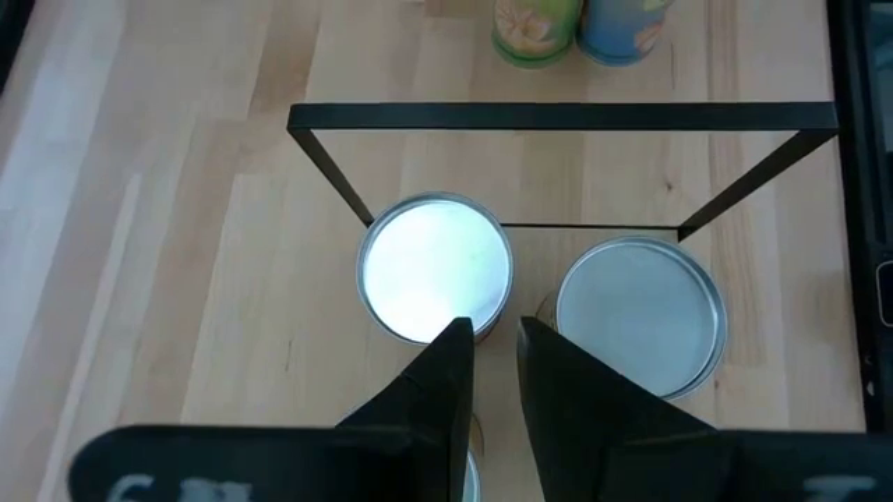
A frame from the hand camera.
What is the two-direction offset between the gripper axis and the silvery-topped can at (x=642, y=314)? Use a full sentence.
In the tool frame, pointing the fingers straight at the silvery-topped can at (x=642, y=314) calls for a shift of 2.7 inches to the right and 1.2 inches down.
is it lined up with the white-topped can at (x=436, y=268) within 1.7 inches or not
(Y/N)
Y
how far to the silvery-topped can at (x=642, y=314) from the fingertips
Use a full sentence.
The separation between the fingertips and the silvery-topped can at (x=642, y=314) measures 4.1 inches.
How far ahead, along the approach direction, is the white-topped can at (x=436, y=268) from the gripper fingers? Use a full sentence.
To be level with the white-topped can at (x=436, y=268), the gripper must still advance 3.4 inches.
